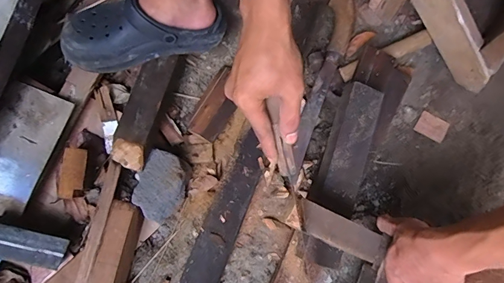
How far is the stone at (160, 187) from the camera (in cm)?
62.4
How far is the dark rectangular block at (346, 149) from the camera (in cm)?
55.4
